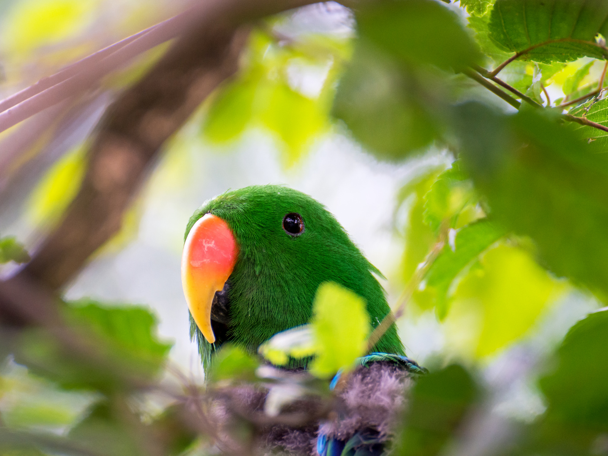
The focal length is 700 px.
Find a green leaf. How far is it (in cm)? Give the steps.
Position in the image: (101, 348)
Opposite edges: (16, 355), (169, 344)
Size in the image = √((169 − 16)² + (355 − 344)²) = 153 px
Real size ≈ 5.0 cm
Depth = focal length × real size / size in the image = 700 × 5.0 / 153 = 22.9 cm
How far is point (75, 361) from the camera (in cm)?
22.4
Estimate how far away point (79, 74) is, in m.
0.246
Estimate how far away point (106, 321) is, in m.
0.233
